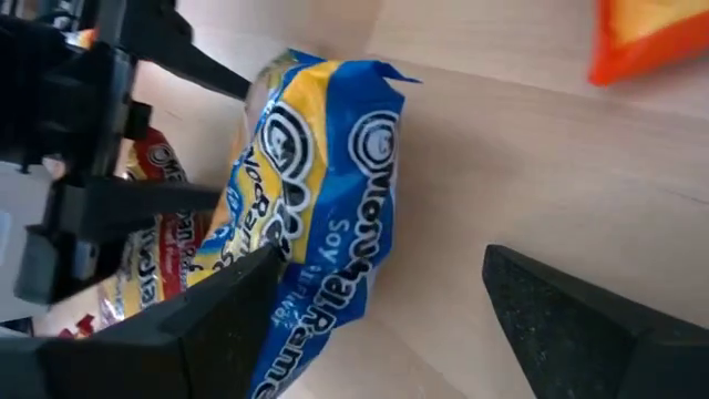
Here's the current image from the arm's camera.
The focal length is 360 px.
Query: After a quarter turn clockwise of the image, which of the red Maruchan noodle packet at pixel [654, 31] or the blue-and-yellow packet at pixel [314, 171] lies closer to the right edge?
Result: the red Maruchan noodle packet
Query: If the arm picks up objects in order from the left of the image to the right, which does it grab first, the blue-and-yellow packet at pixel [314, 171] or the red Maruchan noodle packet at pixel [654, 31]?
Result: the blue-and-yellow packet
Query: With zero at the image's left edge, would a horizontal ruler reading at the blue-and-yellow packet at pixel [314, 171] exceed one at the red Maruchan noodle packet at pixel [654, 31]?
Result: no
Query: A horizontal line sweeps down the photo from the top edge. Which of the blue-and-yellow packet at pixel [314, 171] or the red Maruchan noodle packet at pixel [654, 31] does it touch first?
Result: the red Maruchan noodle packet
